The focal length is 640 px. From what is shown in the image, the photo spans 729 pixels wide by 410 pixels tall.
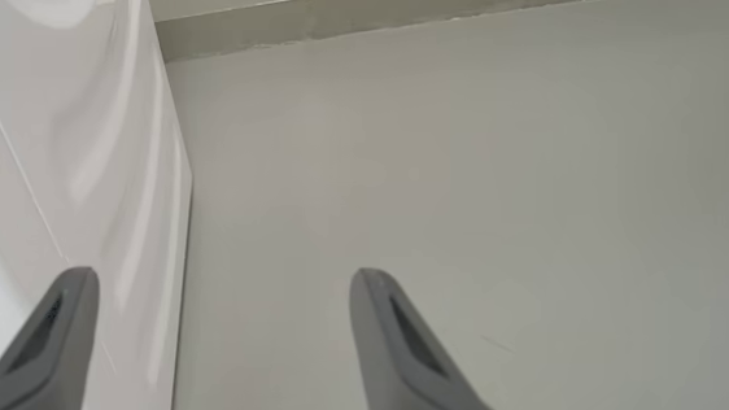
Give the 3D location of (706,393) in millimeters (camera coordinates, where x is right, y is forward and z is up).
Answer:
(262, 564, -149)

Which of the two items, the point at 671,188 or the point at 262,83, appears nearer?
the point at 671,188

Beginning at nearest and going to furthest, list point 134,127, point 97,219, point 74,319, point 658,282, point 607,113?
point 74,319 → point 97,219 → point 134,127 → point 658,282 → point 607,113

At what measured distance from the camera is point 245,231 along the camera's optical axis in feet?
2.365

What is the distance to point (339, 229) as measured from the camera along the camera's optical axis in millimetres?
723

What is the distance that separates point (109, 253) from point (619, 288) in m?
0.468

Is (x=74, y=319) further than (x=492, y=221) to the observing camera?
No

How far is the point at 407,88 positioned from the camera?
93.9 cm

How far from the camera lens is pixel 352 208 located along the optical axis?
0.750 m

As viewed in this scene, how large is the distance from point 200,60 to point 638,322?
2.475 feet

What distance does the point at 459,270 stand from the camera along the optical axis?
0.671m

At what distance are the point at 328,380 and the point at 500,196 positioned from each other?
0.302m

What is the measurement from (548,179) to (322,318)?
312 mm

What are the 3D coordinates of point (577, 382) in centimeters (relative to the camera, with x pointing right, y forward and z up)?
(17.0, 57.2, -14.7)

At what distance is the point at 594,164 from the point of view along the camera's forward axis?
792 mm

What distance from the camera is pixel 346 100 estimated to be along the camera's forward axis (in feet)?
3.040

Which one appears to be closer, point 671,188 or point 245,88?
point 671,188

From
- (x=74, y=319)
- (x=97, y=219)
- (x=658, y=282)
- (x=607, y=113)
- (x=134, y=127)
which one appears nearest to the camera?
(x=74, y=319)

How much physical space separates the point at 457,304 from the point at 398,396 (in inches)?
22.07

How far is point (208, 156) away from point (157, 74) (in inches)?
8.06

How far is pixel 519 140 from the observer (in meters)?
0.832

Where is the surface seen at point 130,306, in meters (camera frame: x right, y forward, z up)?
(-0.169, 0.440, -0.075)

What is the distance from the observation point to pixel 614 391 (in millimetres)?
566
